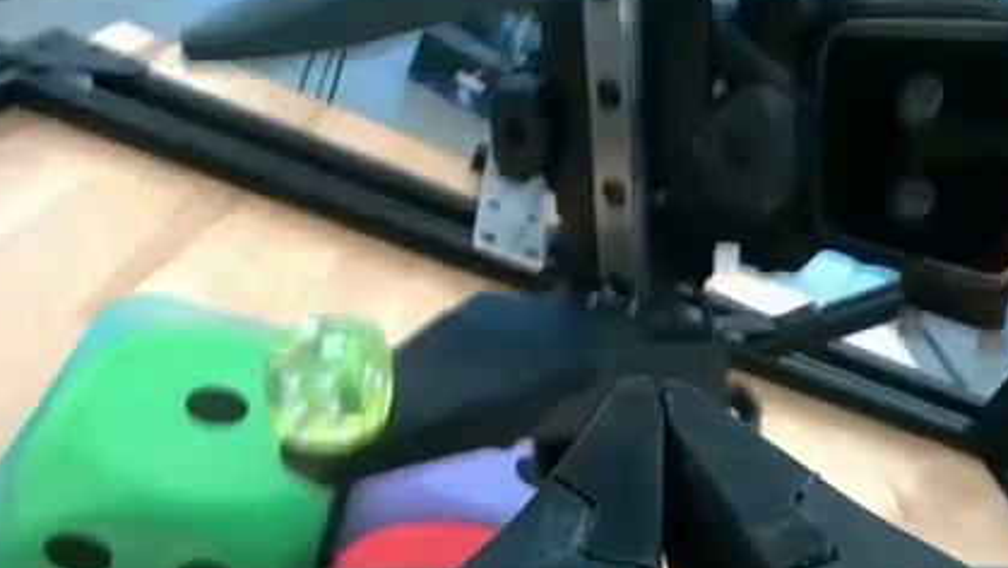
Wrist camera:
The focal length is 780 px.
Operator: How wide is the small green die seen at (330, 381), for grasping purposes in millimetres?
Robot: 17
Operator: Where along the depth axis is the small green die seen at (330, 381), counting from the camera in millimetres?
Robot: 105
